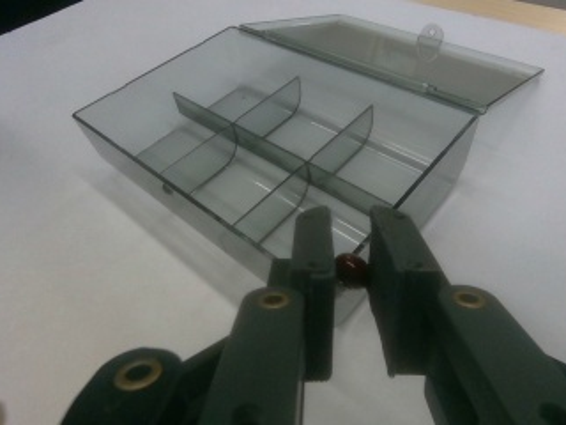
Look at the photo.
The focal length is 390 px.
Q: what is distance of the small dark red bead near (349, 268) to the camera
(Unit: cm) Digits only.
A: 9.7
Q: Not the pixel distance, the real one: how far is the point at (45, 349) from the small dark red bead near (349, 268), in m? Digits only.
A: 0.160
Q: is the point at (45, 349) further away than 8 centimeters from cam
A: yes
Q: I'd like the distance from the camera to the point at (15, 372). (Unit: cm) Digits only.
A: 17.9
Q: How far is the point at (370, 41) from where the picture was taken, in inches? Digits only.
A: 12.5
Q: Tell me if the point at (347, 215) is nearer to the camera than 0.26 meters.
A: yes
